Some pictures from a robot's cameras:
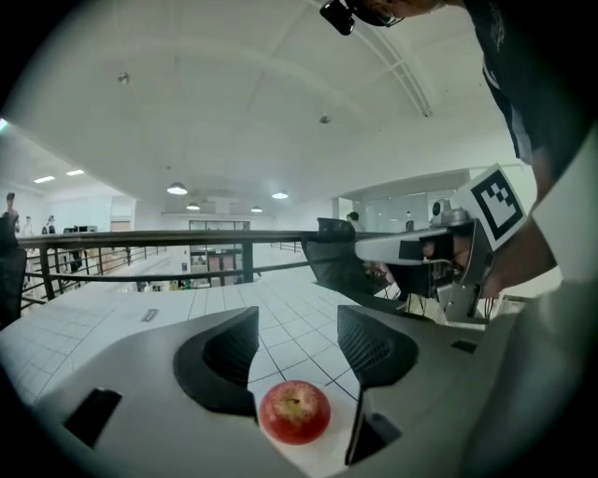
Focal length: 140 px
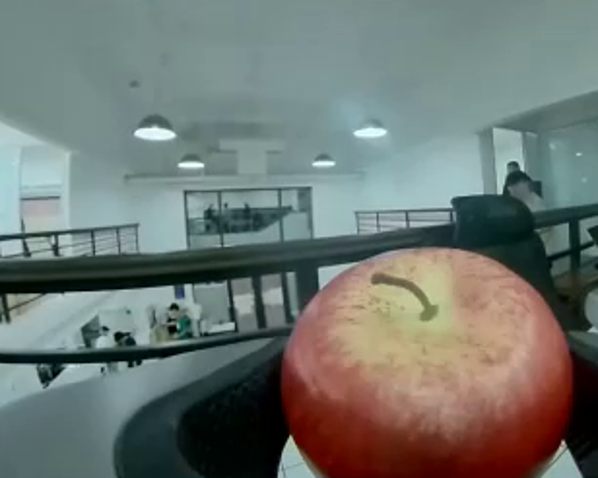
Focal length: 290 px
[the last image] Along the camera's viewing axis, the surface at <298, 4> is two hundred ninety-four centimetres out.
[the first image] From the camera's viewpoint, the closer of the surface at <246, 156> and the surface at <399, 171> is the surface at <399, 171>.
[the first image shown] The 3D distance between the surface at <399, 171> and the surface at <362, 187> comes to ninety-three centimetres.
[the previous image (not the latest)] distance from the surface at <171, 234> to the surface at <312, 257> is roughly seventy-six centimetres
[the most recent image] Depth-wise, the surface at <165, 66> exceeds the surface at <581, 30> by two hundred sixty-four centimetres.
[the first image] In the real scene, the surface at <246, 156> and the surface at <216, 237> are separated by four hundred fourteen centimetres, point to point.
